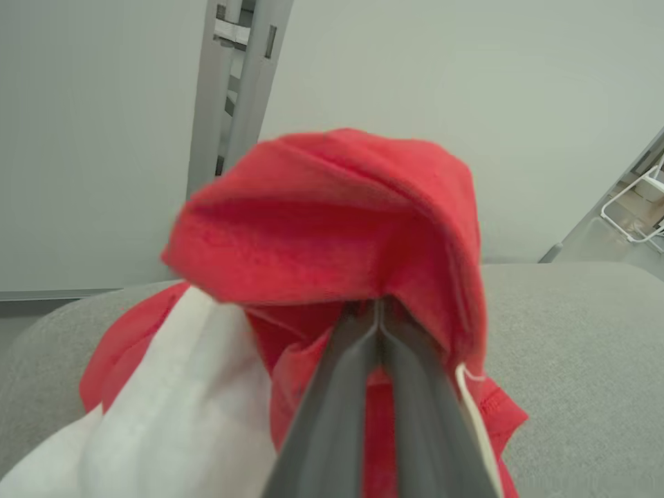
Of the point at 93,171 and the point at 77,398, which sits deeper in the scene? the point at 93,171
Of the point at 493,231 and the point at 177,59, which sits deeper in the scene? the point at 493,231
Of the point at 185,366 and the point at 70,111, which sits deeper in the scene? the point at 70,111
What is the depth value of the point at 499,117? ~0.583m
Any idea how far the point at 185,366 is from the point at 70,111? ~0.410m
